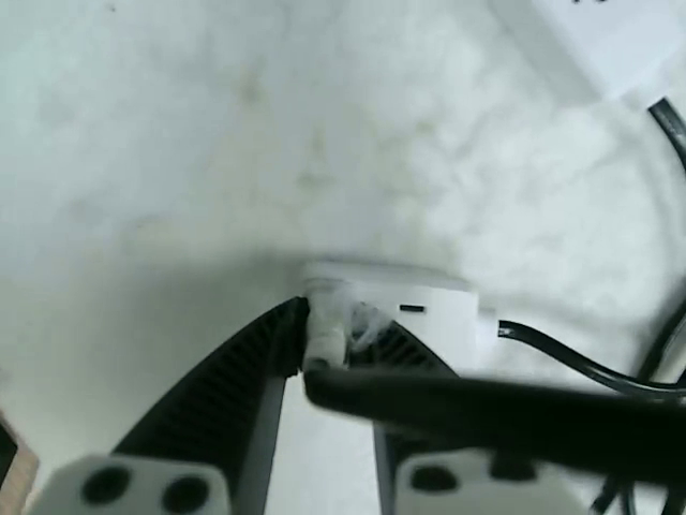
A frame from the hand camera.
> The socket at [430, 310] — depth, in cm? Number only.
12.7
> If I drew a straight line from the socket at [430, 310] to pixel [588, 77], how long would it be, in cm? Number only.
7.6
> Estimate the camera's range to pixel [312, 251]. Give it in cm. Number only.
13.5
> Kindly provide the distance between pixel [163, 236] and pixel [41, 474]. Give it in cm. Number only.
7.9
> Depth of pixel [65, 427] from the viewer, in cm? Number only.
13.9
